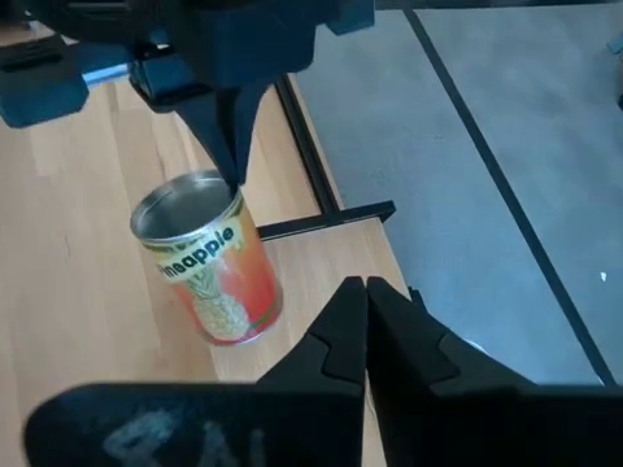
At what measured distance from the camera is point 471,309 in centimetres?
156.5

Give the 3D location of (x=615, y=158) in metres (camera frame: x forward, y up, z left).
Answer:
(2.116, 0.381, -1.555)

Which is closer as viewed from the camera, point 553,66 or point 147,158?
point 147,158

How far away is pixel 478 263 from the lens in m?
1.649

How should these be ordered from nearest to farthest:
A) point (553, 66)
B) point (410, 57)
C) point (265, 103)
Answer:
point (265, 103) < point (410, 57) < point (553, 66)

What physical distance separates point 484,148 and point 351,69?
2.299 ft

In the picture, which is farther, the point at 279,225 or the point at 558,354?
the point at 558,354

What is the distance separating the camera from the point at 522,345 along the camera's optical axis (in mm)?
1563

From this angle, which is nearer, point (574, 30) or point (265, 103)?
point (265, 103)

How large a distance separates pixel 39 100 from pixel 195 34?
72 millimetres

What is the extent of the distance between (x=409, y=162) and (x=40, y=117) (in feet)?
5.515

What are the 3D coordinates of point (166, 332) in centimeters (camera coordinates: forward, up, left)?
(48.2, -11.3, 16.5)

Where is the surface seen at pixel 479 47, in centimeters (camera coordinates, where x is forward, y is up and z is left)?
(216.0, 96.5, -87.2)

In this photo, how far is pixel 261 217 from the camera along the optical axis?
1.854 ft

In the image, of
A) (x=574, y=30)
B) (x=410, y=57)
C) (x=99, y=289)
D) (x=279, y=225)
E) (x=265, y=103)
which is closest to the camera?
(x=279, y=225)

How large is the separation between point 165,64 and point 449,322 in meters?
1.501

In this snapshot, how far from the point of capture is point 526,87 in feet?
7.010

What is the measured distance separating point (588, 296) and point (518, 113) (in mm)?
920

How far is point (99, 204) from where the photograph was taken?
1.692 feet

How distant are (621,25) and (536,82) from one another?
40.46 inches

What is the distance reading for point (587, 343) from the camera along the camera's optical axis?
1.643 metres

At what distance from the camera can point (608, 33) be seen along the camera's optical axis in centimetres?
253.3

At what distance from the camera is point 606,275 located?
1802mm
